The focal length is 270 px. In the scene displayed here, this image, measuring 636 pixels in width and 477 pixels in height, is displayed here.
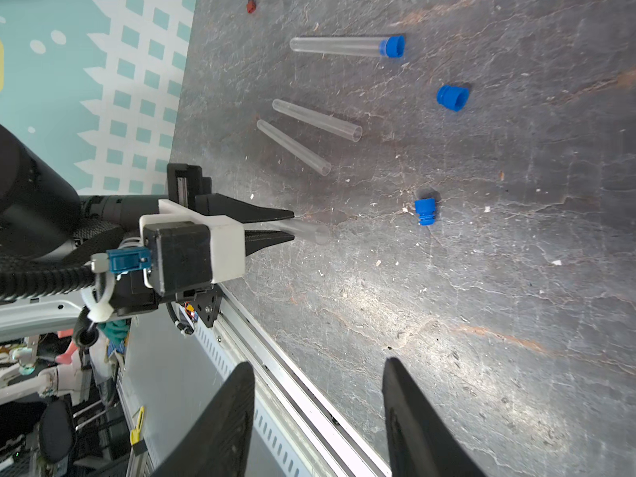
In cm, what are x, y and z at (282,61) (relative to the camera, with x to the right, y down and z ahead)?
(-5.0, -22.5, 35.8)

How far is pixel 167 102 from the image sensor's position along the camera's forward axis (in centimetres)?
63.5

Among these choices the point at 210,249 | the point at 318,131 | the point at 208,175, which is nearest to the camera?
the point at 210,249

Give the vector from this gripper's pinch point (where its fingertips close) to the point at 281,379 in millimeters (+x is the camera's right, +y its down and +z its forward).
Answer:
(-49, 125, 261)

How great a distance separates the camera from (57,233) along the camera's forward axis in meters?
0.179

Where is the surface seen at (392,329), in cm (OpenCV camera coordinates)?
(6.9, 7.9, 25.5)

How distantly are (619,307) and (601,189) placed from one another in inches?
2.63

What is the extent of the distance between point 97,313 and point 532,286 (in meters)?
0.261

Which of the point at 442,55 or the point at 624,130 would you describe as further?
the point at 442,55

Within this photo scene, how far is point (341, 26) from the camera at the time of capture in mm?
294

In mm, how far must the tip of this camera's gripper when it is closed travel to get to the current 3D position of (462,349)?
170

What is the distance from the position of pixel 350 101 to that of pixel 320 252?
0.158 m

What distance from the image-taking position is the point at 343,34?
11.48 inches

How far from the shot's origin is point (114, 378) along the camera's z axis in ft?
2.844

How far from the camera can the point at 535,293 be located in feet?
0.614

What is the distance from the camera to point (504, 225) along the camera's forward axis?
0.198m

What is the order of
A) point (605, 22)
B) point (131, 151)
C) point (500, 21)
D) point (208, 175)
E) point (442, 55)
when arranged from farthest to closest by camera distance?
point (131, 151) → point (208, 175) → point (442, 55) → point (500, 21) → point (605, 22)

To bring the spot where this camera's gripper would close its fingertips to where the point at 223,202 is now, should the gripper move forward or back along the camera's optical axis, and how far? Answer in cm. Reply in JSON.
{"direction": "forward", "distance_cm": 11.5}

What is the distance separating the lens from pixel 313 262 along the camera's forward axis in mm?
318

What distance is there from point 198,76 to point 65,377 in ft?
4.069

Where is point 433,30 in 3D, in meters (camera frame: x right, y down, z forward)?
(0.101, -0.170, 0.230)

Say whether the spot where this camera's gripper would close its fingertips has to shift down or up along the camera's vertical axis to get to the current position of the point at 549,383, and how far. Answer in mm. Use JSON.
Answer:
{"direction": "down", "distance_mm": 42}

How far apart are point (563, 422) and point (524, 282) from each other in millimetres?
85

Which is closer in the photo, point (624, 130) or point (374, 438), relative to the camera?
point (624, 130)

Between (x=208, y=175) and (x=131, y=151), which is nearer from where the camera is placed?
(x=208, y=175)

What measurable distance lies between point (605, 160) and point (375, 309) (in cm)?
19.1

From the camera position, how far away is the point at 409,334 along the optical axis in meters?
0.244
